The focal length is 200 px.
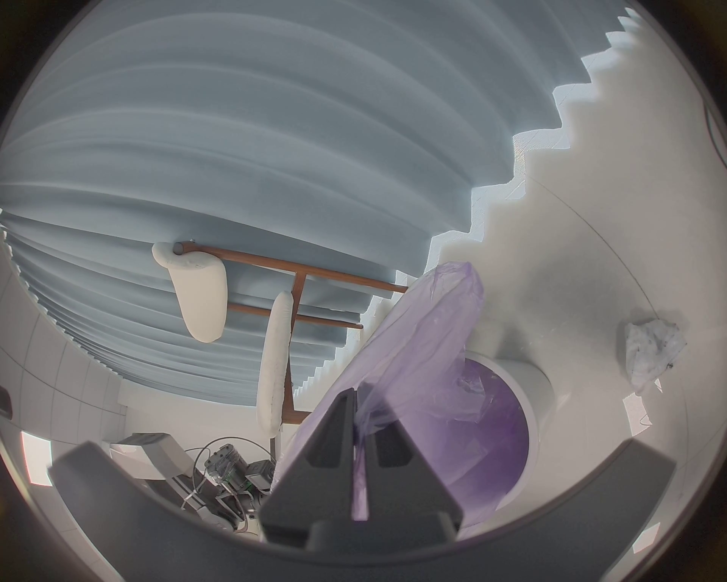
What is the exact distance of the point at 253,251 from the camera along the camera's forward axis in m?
0.487

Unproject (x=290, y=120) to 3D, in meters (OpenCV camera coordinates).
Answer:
(-0.130, -0.301, 0.263)

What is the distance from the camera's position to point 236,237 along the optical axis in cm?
46.0

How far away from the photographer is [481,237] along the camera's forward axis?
1.550ft

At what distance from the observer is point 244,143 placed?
0.944 feet

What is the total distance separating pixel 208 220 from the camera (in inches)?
15.87

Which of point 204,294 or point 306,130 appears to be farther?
point 204,294

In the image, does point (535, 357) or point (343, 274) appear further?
point (343, 274)

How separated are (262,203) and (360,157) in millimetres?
239

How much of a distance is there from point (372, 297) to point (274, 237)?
490mm

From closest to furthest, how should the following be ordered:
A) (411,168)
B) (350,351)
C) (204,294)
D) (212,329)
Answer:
(411,168), (204,294), (212,329), (350,351)

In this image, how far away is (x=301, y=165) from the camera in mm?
359

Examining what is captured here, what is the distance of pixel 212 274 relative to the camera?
0.434 metres

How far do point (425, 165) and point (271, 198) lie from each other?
0.365 metres

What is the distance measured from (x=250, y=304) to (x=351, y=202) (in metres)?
0.544

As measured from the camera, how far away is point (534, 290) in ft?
1.088

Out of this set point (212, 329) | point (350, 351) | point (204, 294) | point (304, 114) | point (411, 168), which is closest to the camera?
point (304, 114)

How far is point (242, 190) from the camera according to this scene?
36.8 cm

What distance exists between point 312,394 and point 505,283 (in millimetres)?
1444

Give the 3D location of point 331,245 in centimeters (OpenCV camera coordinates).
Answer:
(-8.4, -11.8, 48.4)

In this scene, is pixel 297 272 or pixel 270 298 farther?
pixel 270 298

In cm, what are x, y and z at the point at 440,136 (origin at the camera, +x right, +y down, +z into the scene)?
(15.9, -32.4, 32.8)

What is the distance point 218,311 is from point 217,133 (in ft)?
1.746
